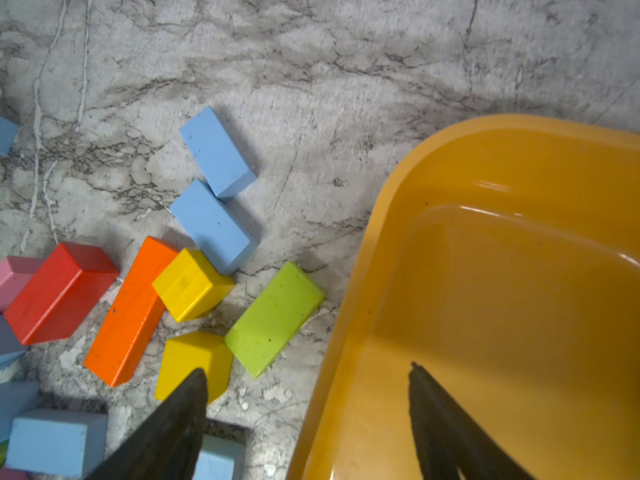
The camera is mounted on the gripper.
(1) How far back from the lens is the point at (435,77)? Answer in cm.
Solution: Somewhere near 18.5 cm.
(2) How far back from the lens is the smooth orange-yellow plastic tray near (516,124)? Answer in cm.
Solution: Somewhere near 10.1 cm.
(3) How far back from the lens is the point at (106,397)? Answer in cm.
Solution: Somewhere near 18.3 cm.
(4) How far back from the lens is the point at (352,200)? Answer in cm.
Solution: Somewhere near 18.0 cm.
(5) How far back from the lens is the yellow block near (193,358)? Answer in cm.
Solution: Somewhere near 14.7 cm.
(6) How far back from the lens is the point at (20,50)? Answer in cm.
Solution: Somewhere near 25.7 cm.
